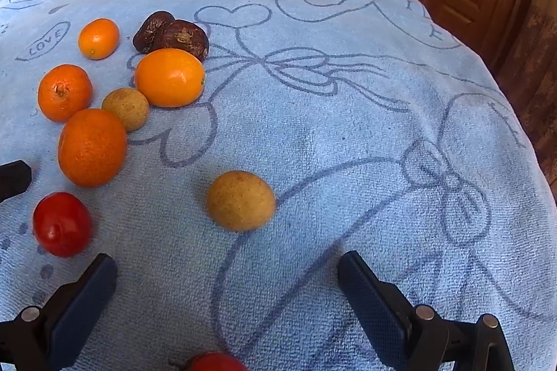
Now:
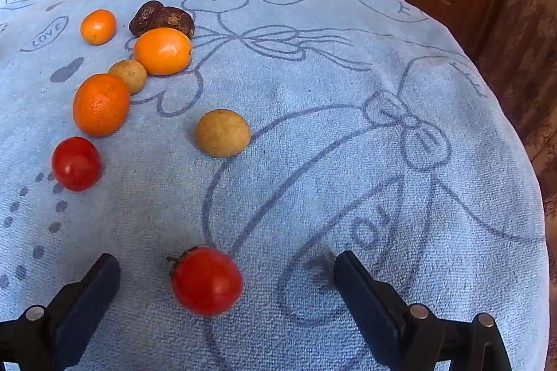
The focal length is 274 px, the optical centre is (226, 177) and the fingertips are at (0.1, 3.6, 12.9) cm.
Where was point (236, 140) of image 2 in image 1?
[258, 216]
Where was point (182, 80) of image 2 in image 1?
[192, 116]
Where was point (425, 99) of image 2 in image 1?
[466, 151]
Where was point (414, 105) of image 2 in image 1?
[455, 159]
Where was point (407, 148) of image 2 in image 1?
[447, 217]
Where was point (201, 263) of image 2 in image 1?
out of view
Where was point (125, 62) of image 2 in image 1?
[123, 91]
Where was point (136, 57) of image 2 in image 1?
[138, 84]
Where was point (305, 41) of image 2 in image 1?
[336, 70]
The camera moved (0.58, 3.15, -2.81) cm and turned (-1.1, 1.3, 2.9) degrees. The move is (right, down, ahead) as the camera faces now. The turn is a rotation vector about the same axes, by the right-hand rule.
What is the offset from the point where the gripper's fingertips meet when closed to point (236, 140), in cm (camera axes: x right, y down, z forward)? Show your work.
In image 1: (258, 216)
Lens distortion: small
With the camera's turn undone = (258, 216) rotated by (1.1, -1.3, -2.9) degrees = (253, 209)
Shift in y = 209 - 140 = 69 px
Pixels from centre = 209 - 177 = 32 px
Depth = (focal length * move down - pixels from centre * move ahead) / shift = (274 * 3.15 - 32 * (-2.81)) / 69 = (863.1 - (-89.92)) / 69 = 953.02 / 69 = 13.8 cm
Right of the camera = (x - centre x) * depth / focal length = (236 - 226) * 13.8 / 274 = 0.5 cm
Down from the camera = (y - centre y) * depth / focal length = (140 - 177) * 13.8 / 274 = -1.9 cm
From the fingertips = (right, down, depth) - fingertips = (0.5, -1.9, 13.8) - (0.1, 3.6, 12.9) = (0.4, -5.5, 0.9) cm
If I closed now, would that point be between the fingertips? no
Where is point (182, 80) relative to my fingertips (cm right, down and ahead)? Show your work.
In image 1: (192, 116)
Lens distortion: too large to triangulate
Depth: about 18.6 cm
Right of the camera: about -3.2 cm
Down from the camera: about -7.0 cm
From the fingertips = (right, down, depth) - fingertips = (-3.2, -7.0, 18.6) - (0.1, 3.6, 12.9) = (-3.3, -10.6, 5.7) cm
If I closed now, would that point be between the fingertips? no
